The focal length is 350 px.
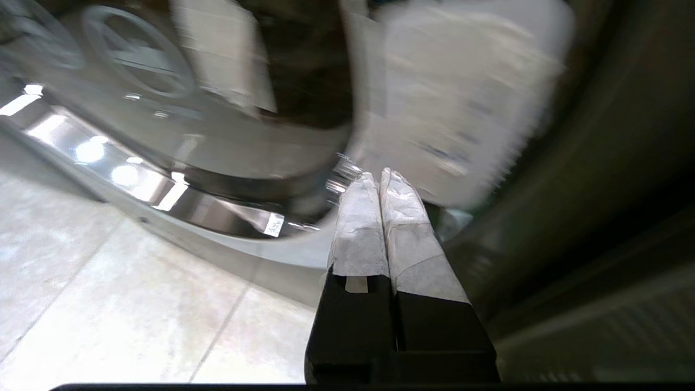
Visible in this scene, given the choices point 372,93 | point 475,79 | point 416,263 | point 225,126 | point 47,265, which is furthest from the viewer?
point 47,265

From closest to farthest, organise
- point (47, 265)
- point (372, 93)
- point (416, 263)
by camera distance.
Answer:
point (416, 263) < point (372, 93) < point (47, 265)

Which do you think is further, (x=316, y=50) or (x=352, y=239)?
(x=316, y=50)

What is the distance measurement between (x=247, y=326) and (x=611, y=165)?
0.684 meters

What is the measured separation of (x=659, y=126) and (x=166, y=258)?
83.7cm

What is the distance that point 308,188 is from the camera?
0.254 meters

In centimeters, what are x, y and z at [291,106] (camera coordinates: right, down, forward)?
(-3.0, -4.8, 18.2)

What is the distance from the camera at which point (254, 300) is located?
2.344ft

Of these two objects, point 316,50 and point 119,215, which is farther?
point 119,215

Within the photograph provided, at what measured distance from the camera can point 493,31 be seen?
107 millimetres

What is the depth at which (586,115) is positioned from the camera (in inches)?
4.83

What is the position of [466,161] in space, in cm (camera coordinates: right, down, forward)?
(5.2, -1.6, 15.5)

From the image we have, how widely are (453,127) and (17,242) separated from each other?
3.390 ft

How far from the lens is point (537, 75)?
0.114m

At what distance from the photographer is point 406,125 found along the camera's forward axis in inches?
5.88

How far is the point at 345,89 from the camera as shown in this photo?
157 mm

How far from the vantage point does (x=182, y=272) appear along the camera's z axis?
2.451ft

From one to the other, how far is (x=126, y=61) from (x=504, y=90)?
21.6cm

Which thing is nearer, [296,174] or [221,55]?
[221,55]

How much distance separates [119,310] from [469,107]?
0.817 m

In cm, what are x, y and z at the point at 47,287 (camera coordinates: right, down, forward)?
(-64.0, 19.0, 73.6)

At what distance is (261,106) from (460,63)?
11.3 cm

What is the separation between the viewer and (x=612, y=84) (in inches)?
4.37
